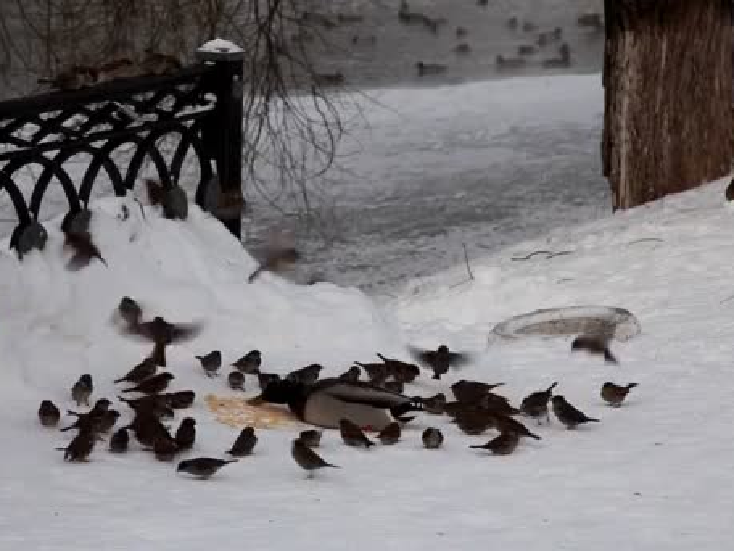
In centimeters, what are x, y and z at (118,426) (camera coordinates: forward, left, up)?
(1287, 89, -54)

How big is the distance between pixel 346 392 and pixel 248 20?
17065 mm

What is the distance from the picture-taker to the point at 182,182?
34.7 m

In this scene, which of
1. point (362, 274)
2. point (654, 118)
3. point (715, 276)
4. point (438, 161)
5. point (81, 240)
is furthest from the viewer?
point (438, 161)

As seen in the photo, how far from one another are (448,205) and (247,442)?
22.5 metres

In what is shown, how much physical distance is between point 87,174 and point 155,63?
23.2ft

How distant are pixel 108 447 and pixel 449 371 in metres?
3.27

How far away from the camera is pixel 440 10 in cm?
4850

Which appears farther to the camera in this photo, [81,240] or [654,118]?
[654,118]

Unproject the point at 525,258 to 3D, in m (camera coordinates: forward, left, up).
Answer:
(19.92, -0.88, 0.09)

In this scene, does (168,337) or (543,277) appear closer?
(168,337)

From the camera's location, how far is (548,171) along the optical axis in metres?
36.4

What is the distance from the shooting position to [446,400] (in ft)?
46.5

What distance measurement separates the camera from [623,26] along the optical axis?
22.8 metres

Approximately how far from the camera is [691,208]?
811 inches

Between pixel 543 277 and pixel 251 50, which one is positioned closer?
pixel 543 277

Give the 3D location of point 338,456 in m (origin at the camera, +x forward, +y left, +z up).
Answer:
(12.43, 0.10, -0.63)

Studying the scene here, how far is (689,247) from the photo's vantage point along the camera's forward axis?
18.4 m

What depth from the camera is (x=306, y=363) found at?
49.2ft

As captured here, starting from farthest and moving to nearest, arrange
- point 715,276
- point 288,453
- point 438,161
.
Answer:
1. point 438,161
2. point 715,276
3. point 288,453

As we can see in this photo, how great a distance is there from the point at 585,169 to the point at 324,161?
3.07 meters

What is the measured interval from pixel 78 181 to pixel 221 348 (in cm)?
2001

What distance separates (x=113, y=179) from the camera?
1549 cm
